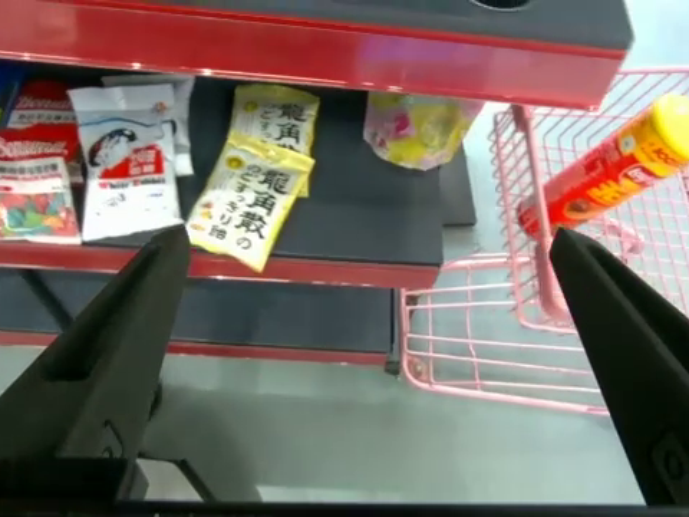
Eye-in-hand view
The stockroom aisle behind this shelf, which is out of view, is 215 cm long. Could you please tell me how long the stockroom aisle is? The stockroom aisle is 215 cm long.
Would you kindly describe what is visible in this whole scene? A dark store-style shelf with red edges holds several bags of packaged snacks or sweets, including yellow packets with Japanese writing. To the right is a pink wire basket cart with a red, yellow-capped container in it. The black jaws of a gripper reach in from both sides above a pale, shiny floor.
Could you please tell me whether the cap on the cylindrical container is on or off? The cap is on.
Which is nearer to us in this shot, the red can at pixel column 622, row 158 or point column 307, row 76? point column 307, row 76
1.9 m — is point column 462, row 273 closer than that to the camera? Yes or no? yes
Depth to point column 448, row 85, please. 0.31 m
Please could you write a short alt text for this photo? A gripper's view of a shelf of packaged sweets beside a pink wire basket cart.
